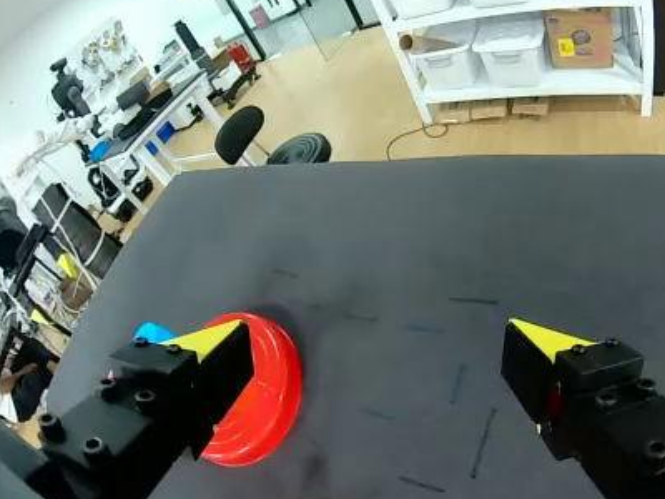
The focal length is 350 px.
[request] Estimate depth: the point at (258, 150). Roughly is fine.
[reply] 203 cm or so.
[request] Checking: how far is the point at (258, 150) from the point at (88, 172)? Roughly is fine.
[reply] 177 cm
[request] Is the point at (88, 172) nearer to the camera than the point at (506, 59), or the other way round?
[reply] The point at (506, 59) is the nearer one.
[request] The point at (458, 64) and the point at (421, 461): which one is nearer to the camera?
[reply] The point at (421, 461), it seems.
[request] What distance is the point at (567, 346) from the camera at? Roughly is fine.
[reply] Depth: 8 cm.
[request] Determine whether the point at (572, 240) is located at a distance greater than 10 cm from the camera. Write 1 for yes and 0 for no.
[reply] 1
